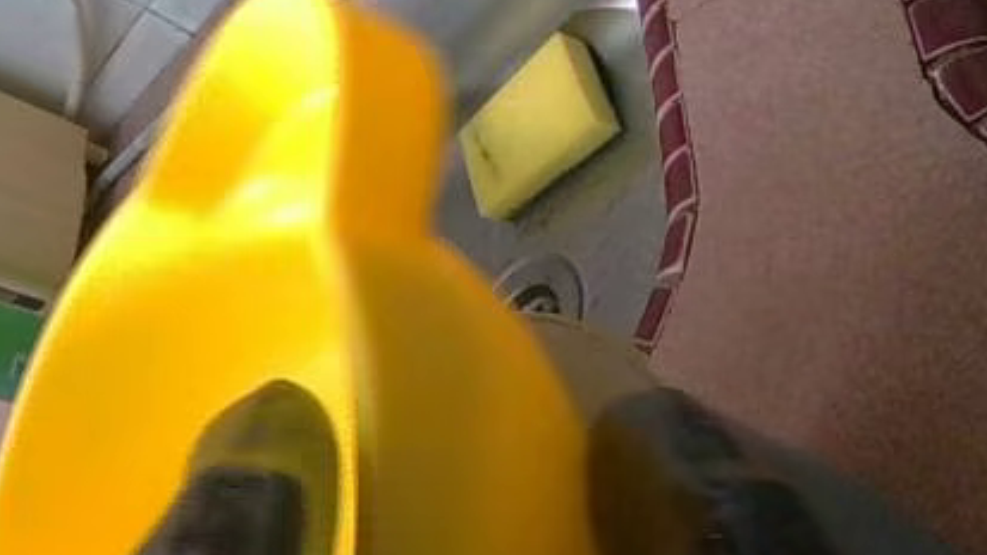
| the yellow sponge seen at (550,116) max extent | 10 cm. |
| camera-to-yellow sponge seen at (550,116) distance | 54 cm. |
